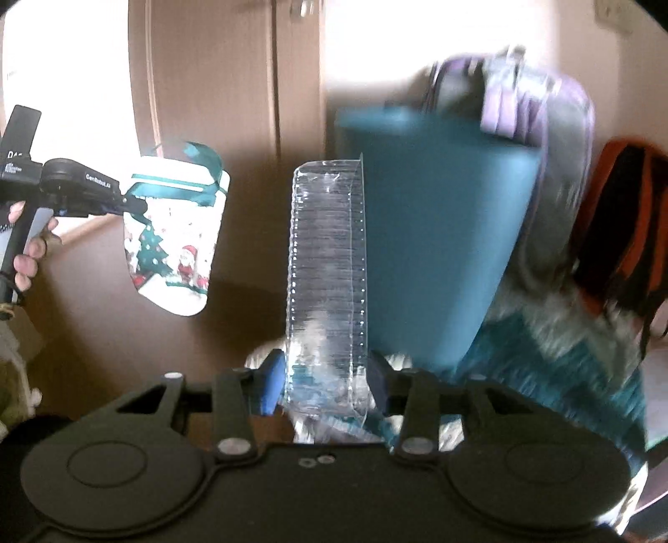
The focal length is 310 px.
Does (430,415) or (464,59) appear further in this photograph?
(464,59)

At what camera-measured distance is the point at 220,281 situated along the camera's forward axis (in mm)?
1174

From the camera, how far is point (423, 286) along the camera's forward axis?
317 millimetres

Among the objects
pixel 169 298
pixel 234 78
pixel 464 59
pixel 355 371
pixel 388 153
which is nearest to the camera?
pixel 355 371

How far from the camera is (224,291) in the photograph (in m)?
1.137

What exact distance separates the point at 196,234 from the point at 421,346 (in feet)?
0.973

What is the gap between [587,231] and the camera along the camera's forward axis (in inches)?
17.44

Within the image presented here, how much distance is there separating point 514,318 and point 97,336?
4.226 feet

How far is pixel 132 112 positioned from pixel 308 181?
3.901ft

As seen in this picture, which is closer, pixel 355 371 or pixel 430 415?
pixel 430 415

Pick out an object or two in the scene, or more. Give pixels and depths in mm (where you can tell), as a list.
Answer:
- clear ribbed plastic tray (325, 267)
- teal plastic bin (429, 233): 279 mm

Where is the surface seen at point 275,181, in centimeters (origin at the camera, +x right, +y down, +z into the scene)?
(-14.8, -28.4, 84.4)

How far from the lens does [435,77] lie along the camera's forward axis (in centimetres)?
41.8

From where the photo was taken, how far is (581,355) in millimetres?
373

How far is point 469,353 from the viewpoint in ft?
1.311

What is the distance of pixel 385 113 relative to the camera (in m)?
0.390

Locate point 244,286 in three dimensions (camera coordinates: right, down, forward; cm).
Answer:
(-31.2, 1.8, 113.8)

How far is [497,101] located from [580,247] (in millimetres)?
325
